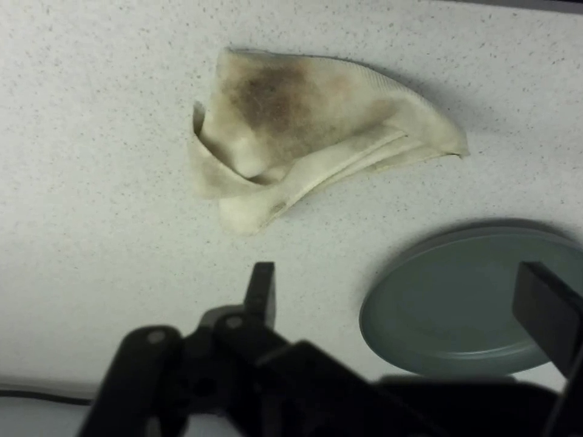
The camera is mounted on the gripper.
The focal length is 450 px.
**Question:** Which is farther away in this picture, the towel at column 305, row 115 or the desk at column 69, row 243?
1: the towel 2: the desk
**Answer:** 2: the desk

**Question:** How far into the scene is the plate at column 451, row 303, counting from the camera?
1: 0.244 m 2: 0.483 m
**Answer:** 2: 0.483 m

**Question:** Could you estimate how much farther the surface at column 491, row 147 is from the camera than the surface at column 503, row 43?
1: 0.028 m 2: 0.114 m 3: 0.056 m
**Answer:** 3: 0.056 m

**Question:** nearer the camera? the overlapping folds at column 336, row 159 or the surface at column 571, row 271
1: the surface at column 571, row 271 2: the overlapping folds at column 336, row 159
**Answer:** 2: the overlapping folds at column 336, row 159

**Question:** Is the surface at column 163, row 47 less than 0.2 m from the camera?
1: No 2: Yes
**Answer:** 1: No

